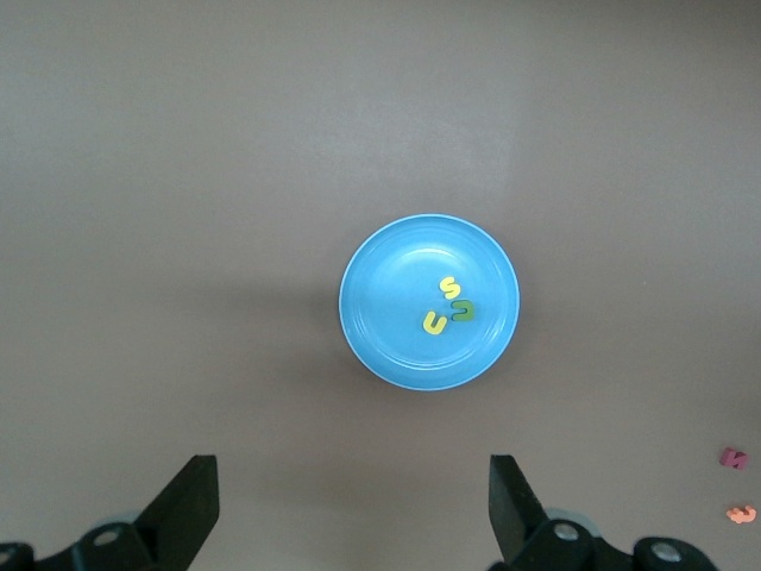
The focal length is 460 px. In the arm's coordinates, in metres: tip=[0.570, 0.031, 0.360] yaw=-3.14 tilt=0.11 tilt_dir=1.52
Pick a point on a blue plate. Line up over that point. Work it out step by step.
Blue plate: pixel (429, 297)
Spot straight below the gripper: (376, 282)
Offset right in the image ≈ 0.060 m
Offset up in the image ≈ -0.018 m
Image right, in the arm's axes = (cos(yaw), sin(yaw)) = (cos(-3.14), sin(-3.14)) = (-1.000, -0.002)
Image up, in the arm's axes = (-sin(yaw), cos(yaw)) = (0.002, -1.000)
Move = offset right × image right + offset up × image up = 0.060 × (-1.000, -0.002) + (-0.018) × (0.002, -1.000) = (-0.060, 0.018) m
Goal = tip + move = (0.570, 0.031) + (-0.060, 0.018) = (0.510, 0.049) m
Distance to move = √((-0.060)² + 0.018²) = 0.063 m
Lined up to begin with (within 0.02 m)? 0.063 ≥ 0.02, so no
